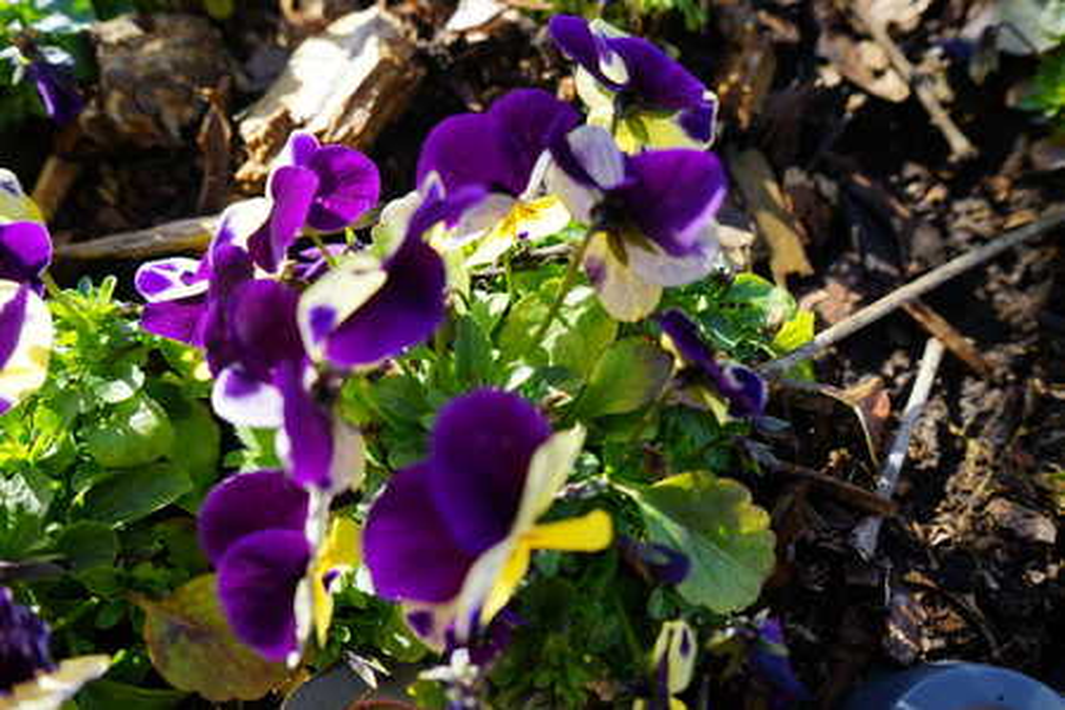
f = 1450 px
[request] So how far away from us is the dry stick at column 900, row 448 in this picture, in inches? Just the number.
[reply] 14.4
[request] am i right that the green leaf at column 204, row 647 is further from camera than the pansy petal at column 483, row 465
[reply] Yep.
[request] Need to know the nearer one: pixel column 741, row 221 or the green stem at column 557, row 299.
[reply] green stem at column 557, row 299
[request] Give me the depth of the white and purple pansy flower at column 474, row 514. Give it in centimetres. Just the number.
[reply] 23.2
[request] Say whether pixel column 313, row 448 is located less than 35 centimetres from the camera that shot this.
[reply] Yep.
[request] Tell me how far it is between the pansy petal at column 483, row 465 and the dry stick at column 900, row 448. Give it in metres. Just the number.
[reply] 0.166
